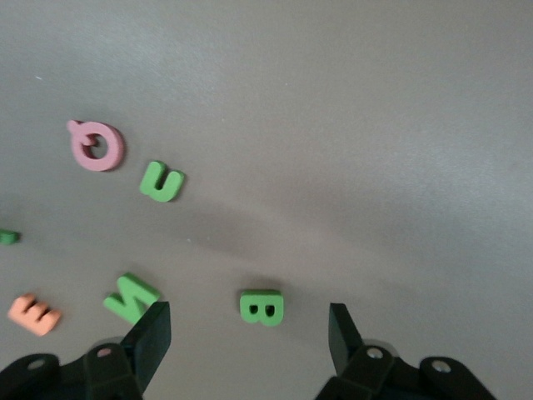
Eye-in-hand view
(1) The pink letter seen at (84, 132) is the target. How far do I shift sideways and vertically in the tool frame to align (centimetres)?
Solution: Move 11 cm to the left and 10 cm up.
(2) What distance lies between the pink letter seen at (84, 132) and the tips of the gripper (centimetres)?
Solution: My estimate: 16 cm.
